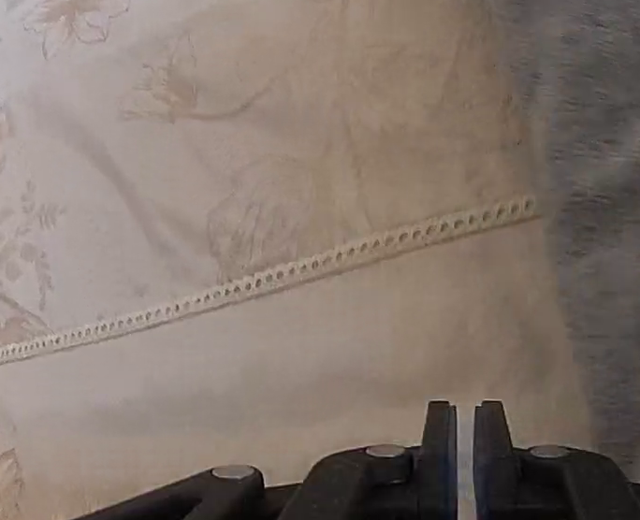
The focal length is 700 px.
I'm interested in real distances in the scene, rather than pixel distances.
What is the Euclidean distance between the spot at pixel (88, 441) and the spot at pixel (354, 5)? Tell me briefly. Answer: I get 20.1cm.
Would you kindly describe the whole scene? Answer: A cream fabric with faint floral patterns fills most of the view, crossed by a strip of trim with small holes. A grey, soft-looking surface is visible along the right side. The black jaws of a gripper reach in from the bottom.
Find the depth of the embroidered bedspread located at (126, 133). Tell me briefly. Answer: Its depth is about 29.8cm.
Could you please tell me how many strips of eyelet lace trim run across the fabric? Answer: There is one strip of lace trim.
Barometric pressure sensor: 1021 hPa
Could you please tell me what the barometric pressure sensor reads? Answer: 1021 hPa
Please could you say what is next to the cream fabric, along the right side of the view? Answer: A grey, soft-looking surface
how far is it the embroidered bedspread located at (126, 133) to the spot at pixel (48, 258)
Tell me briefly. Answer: 6.7cm
